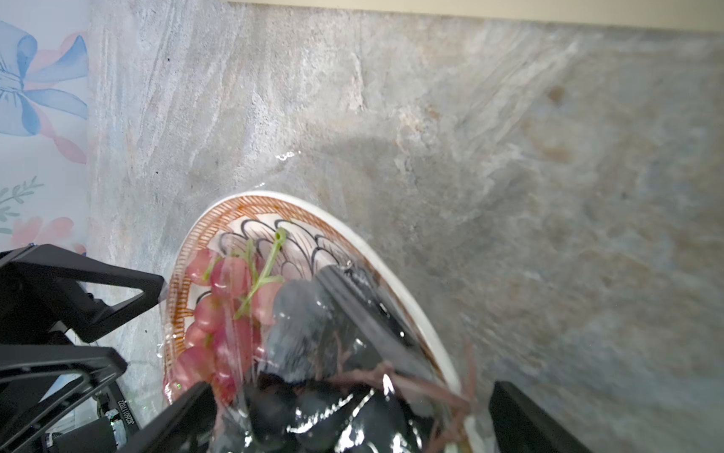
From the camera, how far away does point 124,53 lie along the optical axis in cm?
31.6

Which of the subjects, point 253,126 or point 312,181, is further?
point 253,126

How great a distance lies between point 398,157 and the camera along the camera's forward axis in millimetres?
128

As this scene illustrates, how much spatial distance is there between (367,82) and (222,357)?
140 millimetres

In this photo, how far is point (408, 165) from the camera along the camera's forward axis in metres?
0.125

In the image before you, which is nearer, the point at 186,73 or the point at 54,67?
the point at 186,73

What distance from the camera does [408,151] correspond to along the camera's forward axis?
4.93 inches

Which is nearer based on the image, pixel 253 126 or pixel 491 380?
pixel 491 380

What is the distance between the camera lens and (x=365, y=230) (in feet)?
0.457

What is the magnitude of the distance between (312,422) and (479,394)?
6.5 centimetres

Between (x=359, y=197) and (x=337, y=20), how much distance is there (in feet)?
0.275

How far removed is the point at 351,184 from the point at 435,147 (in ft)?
0.146

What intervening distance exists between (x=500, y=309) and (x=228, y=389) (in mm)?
122

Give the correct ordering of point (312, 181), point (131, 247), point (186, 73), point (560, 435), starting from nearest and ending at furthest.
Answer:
point (560, 435) < point (312, 181) < point (186, 73) < point (131, 247)

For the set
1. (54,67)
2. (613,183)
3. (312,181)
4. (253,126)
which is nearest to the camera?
(613,183)

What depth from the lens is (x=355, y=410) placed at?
0.296ft

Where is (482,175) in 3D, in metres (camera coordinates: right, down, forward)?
(0.046, -0.018, 0.109)

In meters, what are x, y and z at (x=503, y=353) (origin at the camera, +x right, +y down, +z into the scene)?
(0.053, 0.045, 0.106)

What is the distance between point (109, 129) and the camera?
360 mm

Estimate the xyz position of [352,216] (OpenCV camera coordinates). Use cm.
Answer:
(-0.5, -0.4, 14.3)

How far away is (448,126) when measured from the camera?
0.115 metres

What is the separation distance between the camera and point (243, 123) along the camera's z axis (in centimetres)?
19.1
